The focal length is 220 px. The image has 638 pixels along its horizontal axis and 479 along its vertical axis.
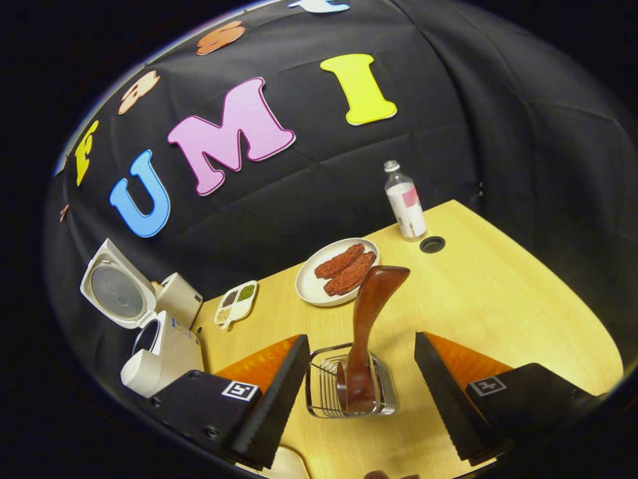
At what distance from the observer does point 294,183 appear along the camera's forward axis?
1.986 feet

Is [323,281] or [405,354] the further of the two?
[323,281]

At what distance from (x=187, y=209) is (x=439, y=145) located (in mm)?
861

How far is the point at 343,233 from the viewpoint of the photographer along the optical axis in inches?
26.75

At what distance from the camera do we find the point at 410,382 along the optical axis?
0.189 metres

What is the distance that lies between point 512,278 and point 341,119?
58.9 cm

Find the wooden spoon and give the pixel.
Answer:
(365, 332)

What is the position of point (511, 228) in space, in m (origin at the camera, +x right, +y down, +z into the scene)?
(0.664, -0.050, 0.521)

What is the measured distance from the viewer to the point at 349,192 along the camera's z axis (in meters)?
0.616

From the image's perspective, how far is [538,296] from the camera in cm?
16.3

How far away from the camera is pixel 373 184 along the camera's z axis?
0.603 metres

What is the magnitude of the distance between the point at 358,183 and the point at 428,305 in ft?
1.467

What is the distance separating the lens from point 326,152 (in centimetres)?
56.1

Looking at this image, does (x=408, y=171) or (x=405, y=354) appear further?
(x=408, y=171)

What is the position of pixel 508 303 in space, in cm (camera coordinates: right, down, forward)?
(25.3, 10.1, 19.4)

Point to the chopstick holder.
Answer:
(350, 391)

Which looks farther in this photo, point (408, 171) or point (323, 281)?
point (408, 171)

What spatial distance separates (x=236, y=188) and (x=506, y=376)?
2.301 ft

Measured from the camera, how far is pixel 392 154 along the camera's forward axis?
1.826ft
